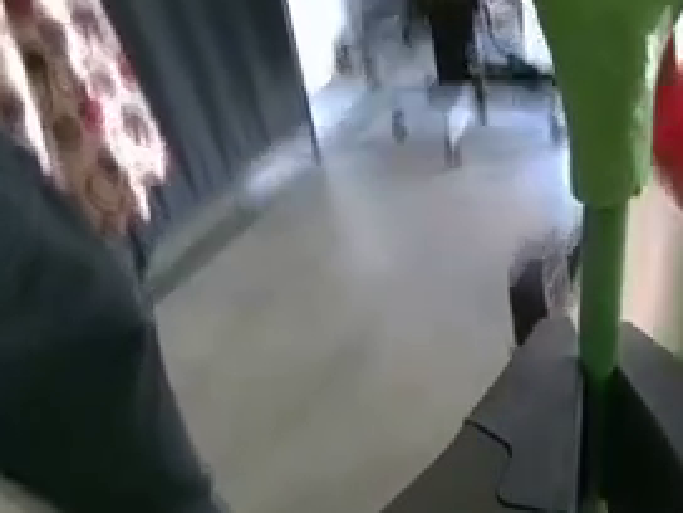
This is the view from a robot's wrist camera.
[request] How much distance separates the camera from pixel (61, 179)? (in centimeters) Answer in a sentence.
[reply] Looking through the camera, pixel (61, 179) is about 243 centimeters away.
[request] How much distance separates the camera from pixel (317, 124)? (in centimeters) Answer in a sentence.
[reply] Looking through the camera, pixel (317, 124) is about 333 centimeters away.
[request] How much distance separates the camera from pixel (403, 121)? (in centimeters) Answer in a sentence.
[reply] Looking through the camera, pixel (403, 121) is about 325 centimeters away.
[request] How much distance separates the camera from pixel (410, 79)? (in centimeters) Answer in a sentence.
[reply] Looking through the camera, pixel (410, 79) is about 369 centimeters away.
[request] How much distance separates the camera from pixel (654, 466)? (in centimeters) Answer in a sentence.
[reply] Looking through the camera, pixel (654, 466) is about 7 centimeters away.
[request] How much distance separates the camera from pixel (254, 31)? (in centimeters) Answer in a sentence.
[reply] Looking through the camera, pixel (254, 31) is about 289 centimeters away.
